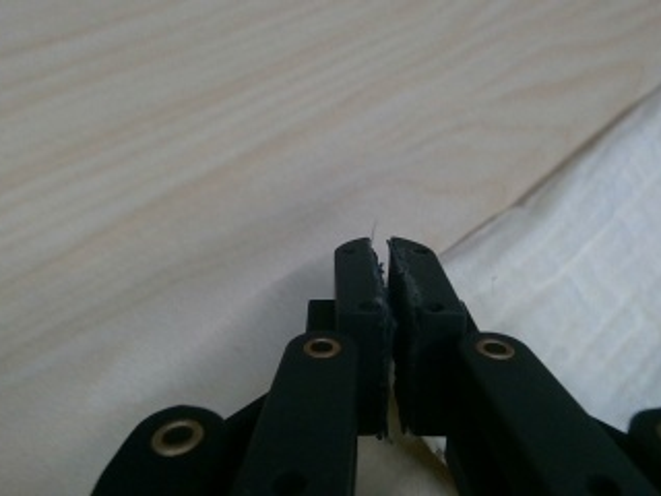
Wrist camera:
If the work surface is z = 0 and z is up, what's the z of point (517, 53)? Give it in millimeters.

It's 0 millimetres up.

